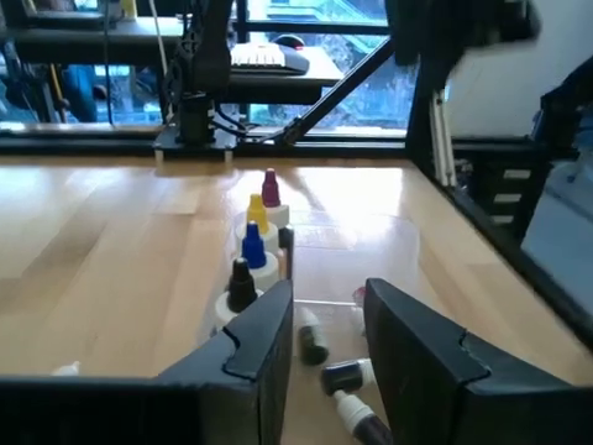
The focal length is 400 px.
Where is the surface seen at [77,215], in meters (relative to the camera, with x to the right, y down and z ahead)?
(-0.256, -0.008, 0.455)

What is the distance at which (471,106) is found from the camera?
3088 millimetres

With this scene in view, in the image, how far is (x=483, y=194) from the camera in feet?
2.334

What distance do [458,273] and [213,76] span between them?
0.419m

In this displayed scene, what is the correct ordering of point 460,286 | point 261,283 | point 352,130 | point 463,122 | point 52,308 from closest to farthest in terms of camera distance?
point 261,283 → point 52,308 → point 460,286 → point 352,130 → point 463,122

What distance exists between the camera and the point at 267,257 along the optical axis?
22.5 centimetres

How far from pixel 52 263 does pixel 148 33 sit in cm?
67.7

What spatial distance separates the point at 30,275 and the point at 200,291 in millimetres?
161

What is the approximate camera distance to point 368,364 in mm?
268

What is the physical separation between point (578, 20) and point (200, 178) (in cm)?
329.6

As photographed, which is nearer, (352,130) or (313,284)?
(313,284)

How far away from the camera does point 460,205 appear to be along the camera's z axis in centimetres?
52.8

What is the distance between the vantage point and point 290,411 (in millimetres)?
253

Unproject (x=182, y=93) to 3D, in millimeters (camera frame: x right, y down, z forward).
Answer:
(-168, -189, 581)

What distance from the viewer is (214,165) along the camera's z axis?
61.1 centimetres

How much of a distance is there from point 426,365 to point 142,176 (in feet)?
1.838

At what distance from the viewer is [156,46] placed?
2.823 feet

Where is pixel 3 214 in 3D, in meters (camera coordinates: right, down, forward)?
(-0.342, -0.009, 0.448)

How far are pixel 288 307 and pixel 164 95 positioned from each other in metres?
0.609

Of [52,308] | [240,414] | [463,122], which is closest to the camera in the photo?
[240,414]

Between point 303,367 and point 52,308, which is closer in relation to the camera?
point 303,367

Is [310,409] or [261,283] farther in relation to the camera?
[310,409]

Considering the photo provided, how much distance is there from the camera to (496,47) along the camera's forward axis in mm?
288
